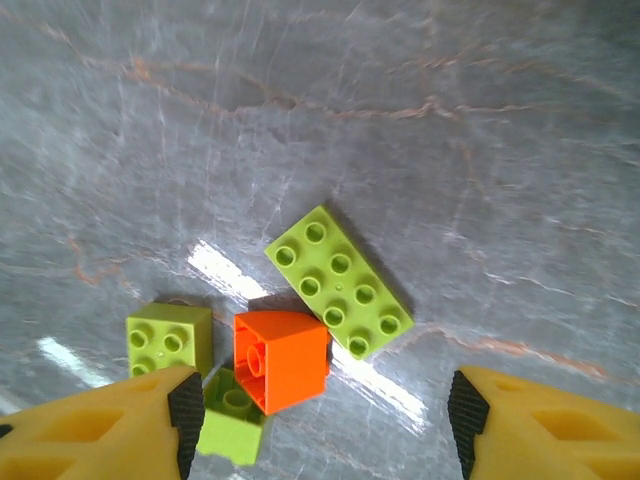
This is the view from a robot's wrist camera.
Q1. Which of the long lime lego located at [339, 281] or the orange lego located at [281, 361] leaves more empty space between itself and the top of the image?
A1. the orange lego

Q2. In pixel coordinates where y counts downward from the top row, which of the orange lego located at [281, 361] or the long lime lego located at [339, 281] has the larger y value?
A2. the orange lego

